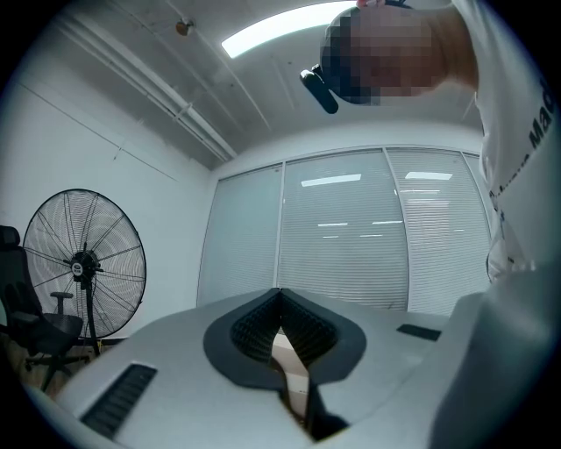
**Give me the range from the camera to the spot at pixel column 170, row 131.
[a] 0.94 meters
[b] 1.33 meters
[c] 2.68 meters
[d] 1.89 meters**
[b] 1.33 meters

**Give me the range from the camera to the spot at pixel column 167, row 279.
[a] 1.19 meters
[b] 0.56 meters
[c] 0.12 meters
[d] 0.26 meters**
[a] 1.19 meters

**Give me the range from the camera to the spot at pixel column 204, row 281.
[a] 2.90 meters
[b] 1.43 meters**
[b] 1.43 meters

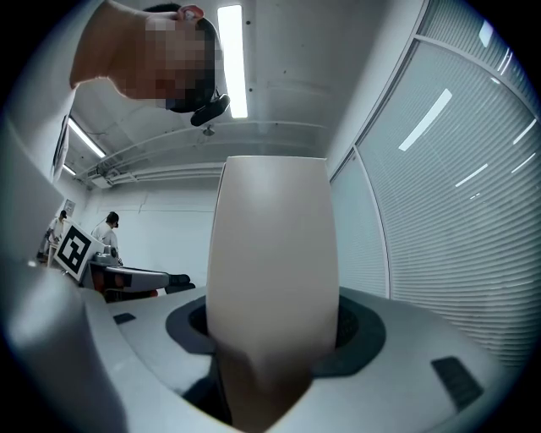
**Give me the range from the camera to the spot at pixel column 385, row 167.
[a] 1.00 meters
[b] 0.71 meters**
[b] 0.71 meters

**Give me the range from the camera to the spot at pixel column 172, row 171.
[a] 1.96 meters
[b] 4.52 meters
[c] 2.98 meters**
[a] 1.96 meters

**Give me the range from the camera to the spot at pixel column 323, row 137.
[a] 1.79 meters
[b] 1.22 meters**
[a] 1.79 meters

